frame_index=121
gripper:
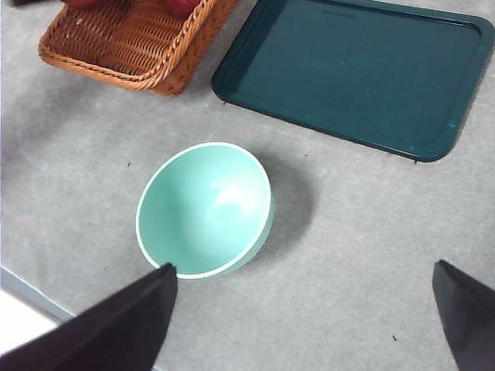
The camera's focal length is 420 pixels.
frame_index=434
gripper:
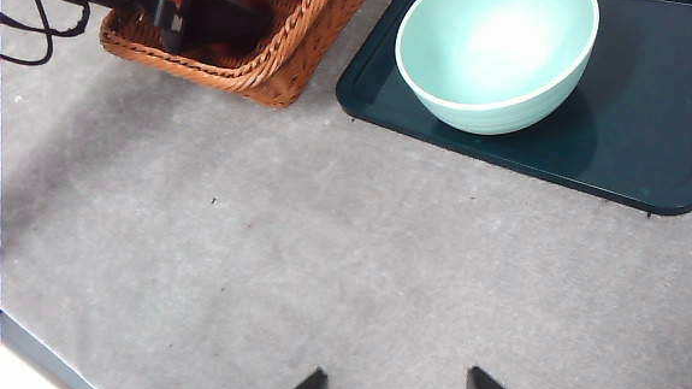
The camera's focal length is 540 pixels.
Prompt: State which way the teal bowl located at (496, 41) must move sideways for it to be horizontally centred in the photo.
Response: left

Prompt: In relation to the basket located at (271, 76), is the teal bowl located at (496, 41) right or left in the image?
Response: right

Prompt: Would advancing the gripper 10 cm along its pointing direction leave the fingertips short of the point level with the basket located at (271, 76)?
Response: Yes.

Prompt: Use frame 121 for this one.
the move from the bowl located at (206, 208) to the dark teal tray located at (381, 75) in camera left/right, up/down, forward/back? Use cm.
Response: 17.2 to the right, 13.2 up and 1.8 forward

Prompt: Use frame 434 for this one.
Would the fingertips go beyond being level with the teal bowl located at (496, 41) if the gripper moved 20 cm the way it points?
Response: No.

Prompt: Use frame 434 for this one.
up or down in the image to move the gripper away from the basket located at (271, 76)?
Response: down

